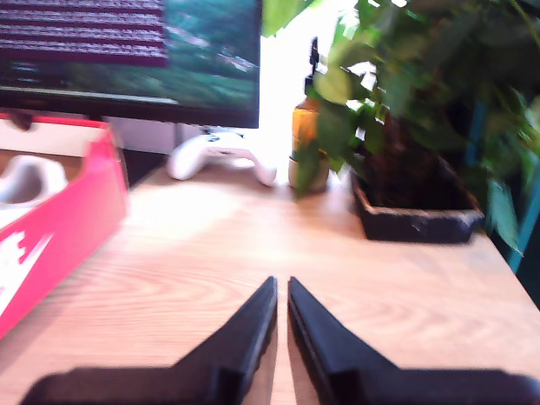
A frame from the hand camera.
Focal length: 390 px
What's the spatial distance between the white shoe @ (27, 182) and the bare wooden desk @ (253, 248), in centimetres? About 22.4 cm
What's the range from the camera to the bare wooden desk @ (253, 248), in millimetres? About 419 mm
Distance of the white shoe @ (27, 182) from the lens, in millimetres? About 372 mm
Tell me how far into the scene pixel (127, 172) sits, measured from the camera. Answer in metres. About 0.572 m
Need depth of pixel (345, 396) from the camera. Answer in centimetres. About 6.3 cm
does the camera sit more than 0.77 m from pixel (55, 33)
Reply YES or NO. NO
